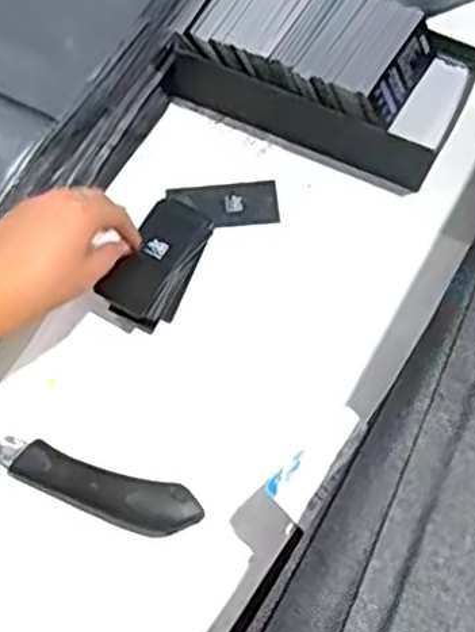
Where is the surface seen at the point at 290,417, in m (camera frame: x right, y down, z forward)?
(0.038, 0.073, 0.617)

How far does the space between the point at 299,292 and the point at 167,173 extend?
0.145 metres

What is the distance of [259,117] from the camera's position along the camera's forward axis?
686mm

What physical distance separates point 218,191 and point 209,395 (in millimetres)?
165

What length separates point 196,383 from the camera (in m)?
0.627

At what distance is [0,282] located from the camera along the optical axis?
505 mm

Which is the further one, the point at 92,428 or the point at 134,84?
the point at 134,84

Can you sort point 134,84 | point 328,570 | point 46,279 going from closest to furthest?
point 328,570
point 46,279
point 134,84

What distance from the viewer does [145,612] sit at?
0.566m

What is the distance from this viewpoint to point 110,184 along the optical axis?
675 mm

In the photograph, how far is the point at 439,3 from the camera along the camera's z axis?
0.750 metres

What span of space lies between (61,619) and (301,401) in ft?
0.732

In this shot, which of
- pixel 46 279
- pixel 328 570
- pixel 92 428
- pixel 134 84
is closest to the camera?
pixel 328 570

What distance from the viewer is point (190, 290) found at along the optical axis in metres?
0.645

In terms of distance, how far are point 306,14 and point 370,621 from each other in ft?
1.445

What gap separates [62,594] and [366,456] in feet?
0.771

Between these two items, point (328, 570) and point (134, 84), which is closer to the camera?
point (328, 570)

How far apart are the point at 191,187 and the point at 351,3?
0.605 ft

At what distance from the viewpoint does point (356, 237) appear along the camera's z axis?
0.674 metres

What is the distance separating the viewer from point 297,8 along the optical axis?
660 mm

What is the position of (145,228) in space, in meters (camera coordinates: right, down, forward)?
(-0.069, -0.066, 0.638)

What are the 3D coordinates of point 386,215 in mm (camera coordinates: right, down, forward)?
(116, -79, 680)

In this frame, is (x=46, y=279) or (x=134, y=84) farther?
(x=134, y=84)
